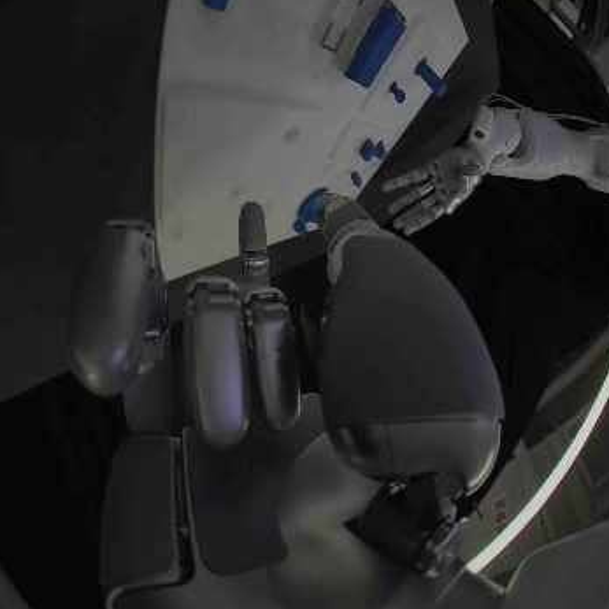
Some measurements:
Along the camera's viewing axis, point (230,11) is 96 mm out.
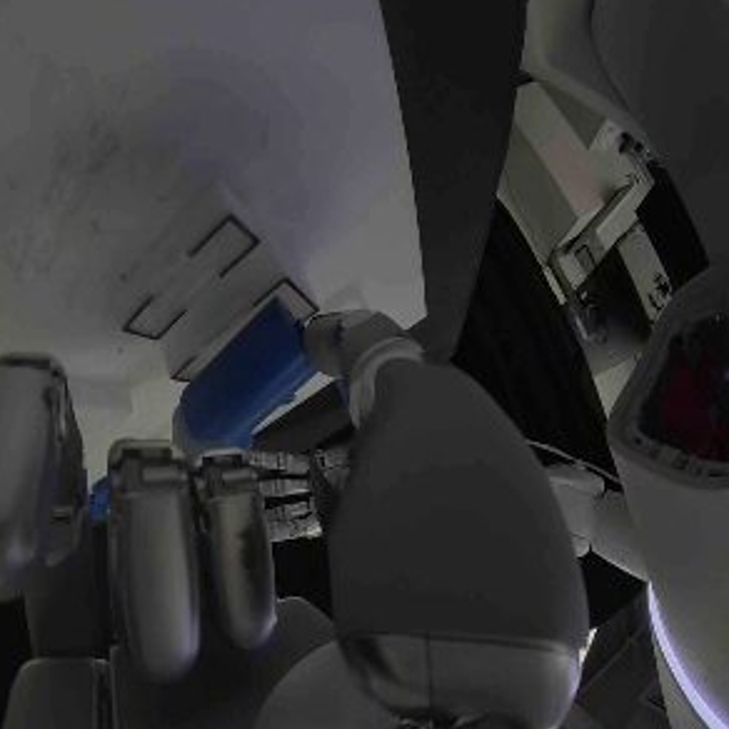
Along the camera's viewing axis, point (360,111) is 113 mm out.
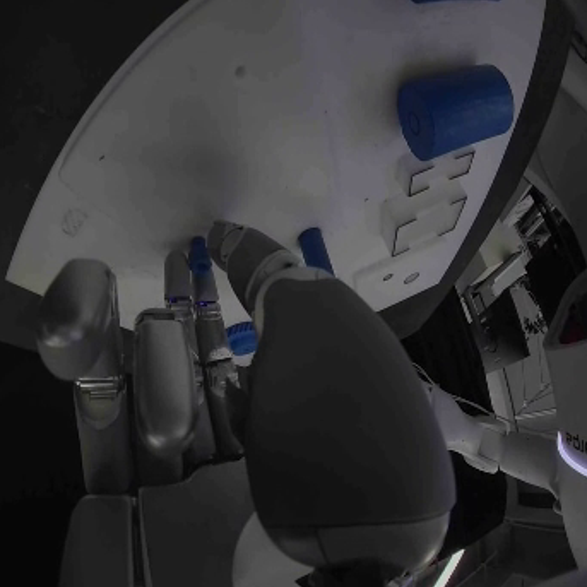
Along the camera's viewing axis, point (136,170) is 78 mm out.
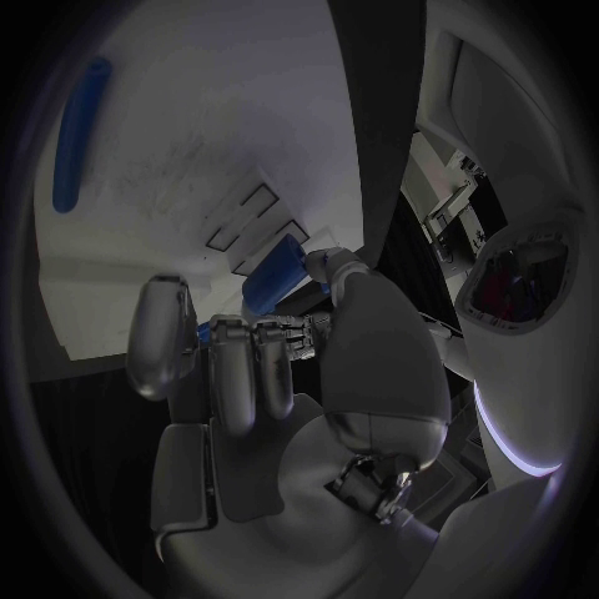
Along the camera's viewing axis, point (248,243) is 129 mm out.
